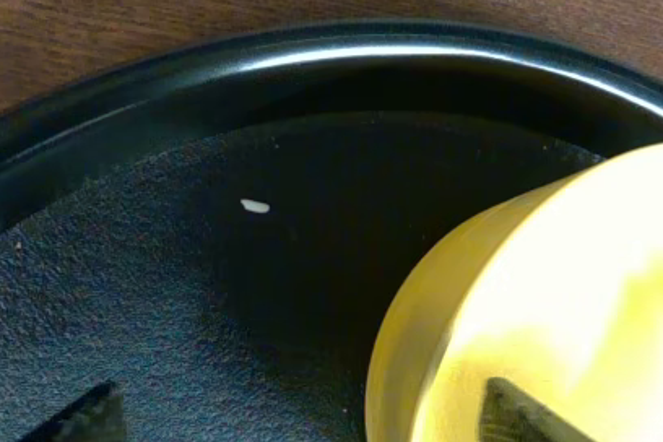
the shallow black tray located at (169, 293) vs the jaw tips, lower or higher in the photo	Higher
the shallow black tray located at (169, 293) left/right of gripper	Left
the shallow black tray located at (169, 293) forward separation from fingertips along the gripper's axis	3.1 centimeters
